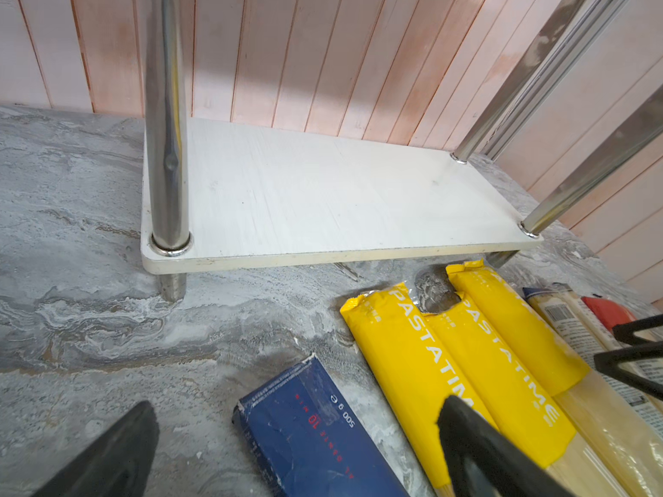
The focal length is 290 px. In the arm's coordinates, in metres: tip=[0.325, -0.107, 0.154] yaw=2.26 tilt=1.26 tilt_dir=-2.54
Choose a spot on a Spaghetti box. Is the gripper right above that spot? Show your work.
Spaghetti box: at (318, 457)
Going straight down, the gripper lands at: (239, 489)
Gap right in the picture ≈ 0.044 m
Gap up in the picture ≈ 0.012 m
Picture right, in the arm's axes = (cos(yaw), sin(yaw)) = (cos(2.26), sin(2.26)) = (-0.636, 0.772)
Picture up, in the arm's axes = (-sin(yaw), cos(yaw)) = (-0.772, -0.636)
Move = gap right × picture right + gap up × picture up = 0.044 × (-0.636, 0.772) + 0.012 × (-0.772, -0.636) = (-0.037, 0.026) m
New position = tip + move = (0.325, -0.107) + (-0.037, 0.026) = (0.288, -0.081) m
Length of the move = √((-0.037)² + 0.026²) = 0.045 m
Lined up (within 0.02 m)? 0.045 ≥ 0.02, so no
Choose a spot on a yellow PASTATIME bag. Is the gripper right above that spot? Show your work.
Yellow PASTATIME bag: at (418, 374)
Going straight down, the gripper lands at: (239, 489)
Gap right in the picture ≈ 0.145 m
Gap up in the picture ≈ 0.076 m
Picture right, in the arm's axes = (cos(yaw), sin(yaw)) = (cos(2.26), sin(2.26)) = (-0.636, 0.772)
Picture up, in the arm's axes = (-sin(yaw), cos(yaw)) = (-0.772, -0.636)
Move = gap right × picture right + gap up × picture up = 0.145 × (-0.636, 0.772) + 0.076 × (-0.772, -0.636) = (-0.151, 0.064) m
New position = tip + move = (0.325, -0.107) + (-0.151, 0.064) = (0.174, -0.043) m
Length of the move = √((-0.151)² + 0.064²) = 0.164 m
Lined up (within 0.02 m)? 0.164 ≥ 0.02, so no
